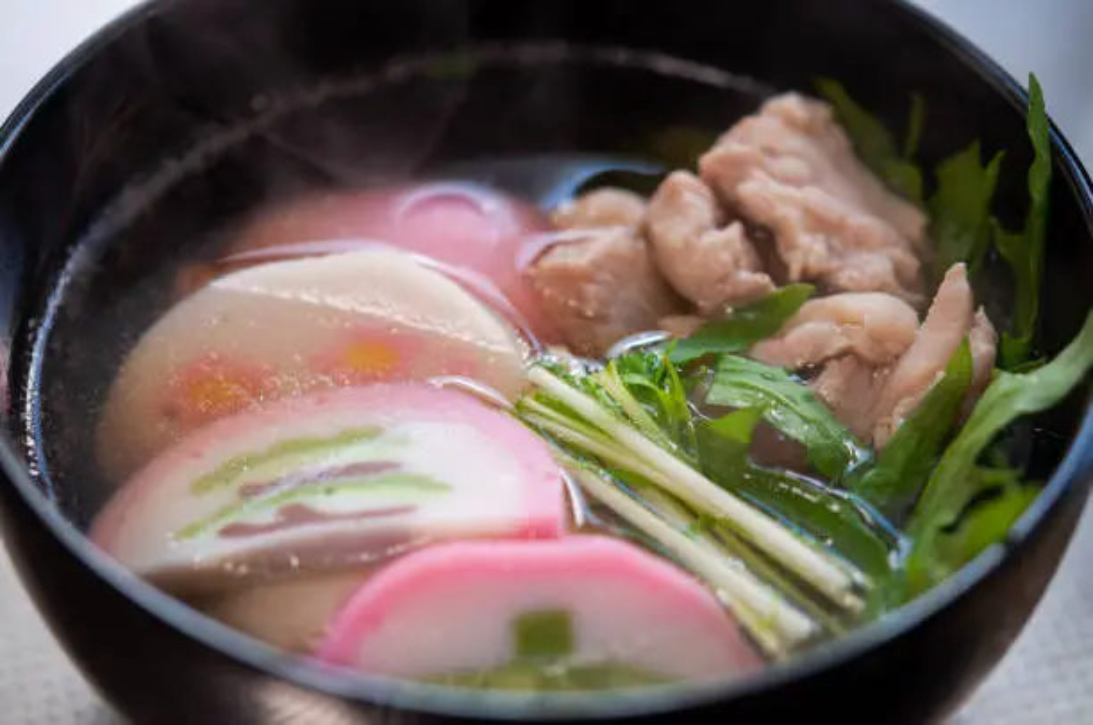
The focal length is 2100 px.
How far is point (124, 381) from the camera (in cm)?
24.7
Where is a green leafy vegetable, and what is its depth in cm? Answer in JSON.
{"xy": [1031, 236], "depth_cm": 24.7}
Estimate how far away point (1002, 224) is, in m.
0.260
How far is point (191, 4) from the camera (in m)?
0.272
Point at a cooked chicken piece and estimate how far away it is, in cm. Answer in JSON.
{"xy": [818, 199], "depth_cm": 25.9}
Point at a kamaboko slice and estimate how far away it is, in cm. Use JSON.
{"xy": [331, 488], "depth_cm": 22.1}
